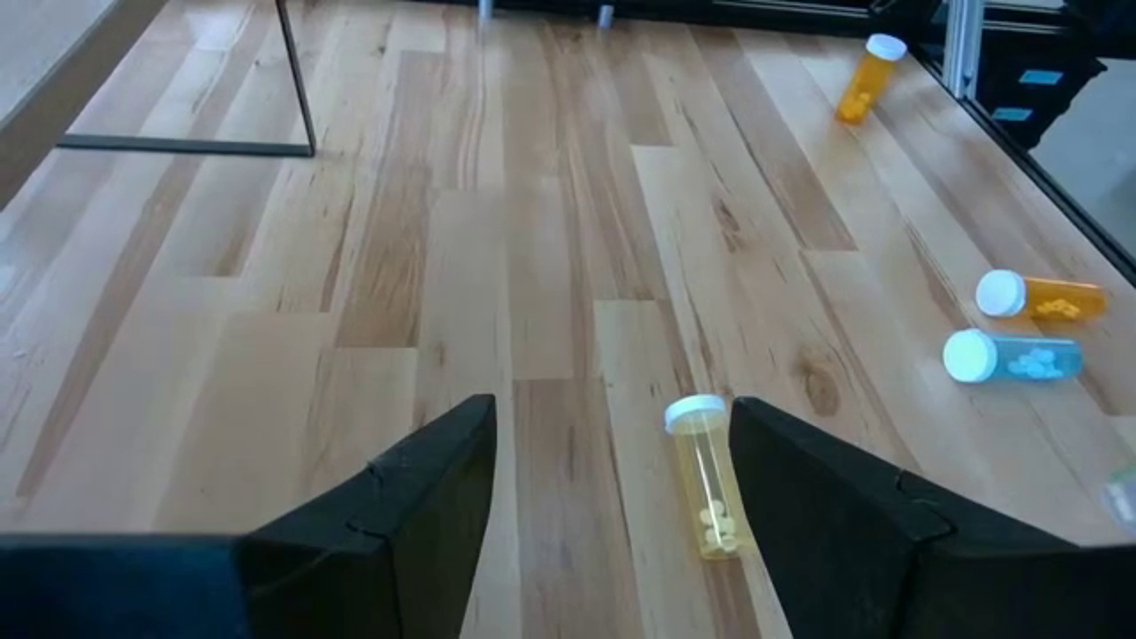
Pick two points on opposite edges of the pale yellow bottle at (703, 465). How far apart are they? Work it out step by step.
Physical size ≈ 6.4 cm
Endpoints: (692, 396), (718, 557)
Size in pixels = √((718 - 692)² + (557 - 396)²) = 163 px
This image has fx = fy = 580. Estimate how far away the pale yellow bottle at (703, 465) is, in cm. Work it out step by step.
Depth = focal length × physical size / size in pixels = 580 × 6.4 / 163 = 22.8 cm
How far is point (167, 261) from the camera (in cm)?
28.6
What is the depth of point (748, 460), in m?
0.098
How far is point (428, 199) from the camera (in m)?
0.338
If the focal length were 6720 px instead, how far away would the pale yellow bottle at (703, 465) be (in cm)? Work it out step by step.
Depth = focal length × physical size / size in pixels = 6720 × 6.4 / 163 = 263.9 cm
